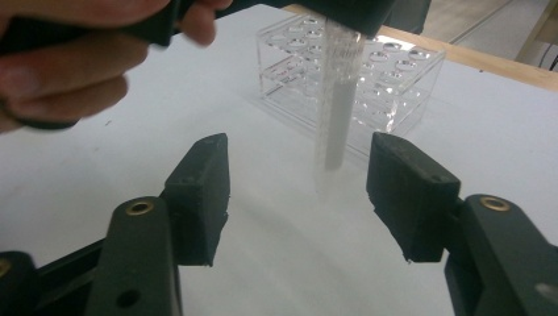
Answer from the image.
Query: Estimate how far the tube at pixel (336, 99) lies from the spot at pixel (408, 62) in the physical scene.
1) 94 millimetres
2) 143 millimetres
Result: 2) 143 millimetres
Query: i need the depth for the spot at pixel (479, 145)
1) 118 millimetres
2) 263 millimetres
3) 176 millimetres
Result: 2) 263 millimetres
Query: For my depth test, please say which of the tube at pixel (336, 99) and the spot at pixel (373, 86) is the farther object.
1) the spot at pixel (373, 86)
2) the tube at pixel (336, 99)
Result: 1) the spot at pixel (373, 86)
